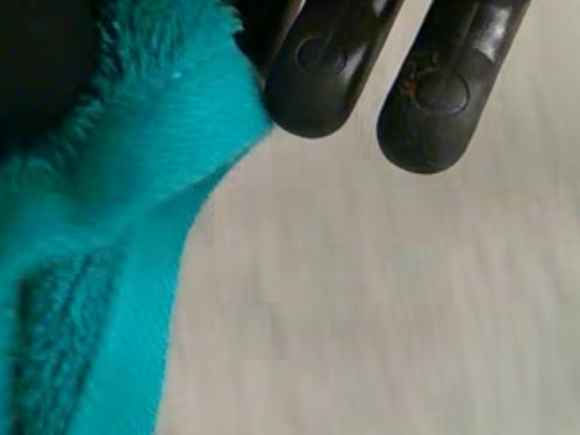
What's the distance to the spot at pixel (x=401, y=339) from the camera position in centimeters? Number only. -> 55.9
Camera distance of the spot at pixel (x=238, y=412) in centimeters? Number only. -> 55.9
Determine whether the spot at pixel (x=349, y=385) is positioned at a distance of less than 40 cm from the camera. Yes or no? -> no
